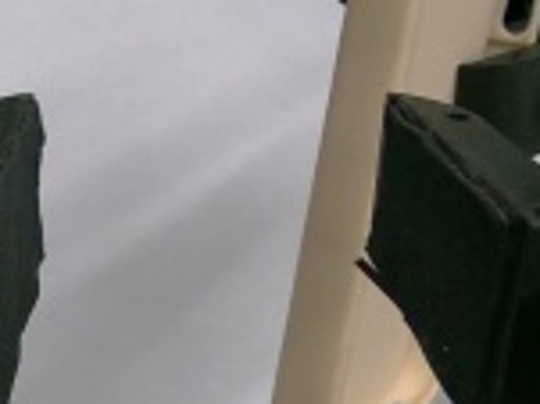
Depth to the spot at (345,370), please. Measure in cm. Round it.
14cm
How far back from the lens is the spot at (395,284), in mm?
100mm
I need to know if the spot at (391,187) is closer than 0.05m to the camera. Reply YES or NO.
NO
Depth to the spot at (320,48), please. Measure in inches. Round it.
20in
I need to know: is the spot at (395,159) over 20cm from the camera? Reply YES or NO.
NO
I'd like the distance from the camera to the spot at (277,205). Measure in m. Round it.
0.36m
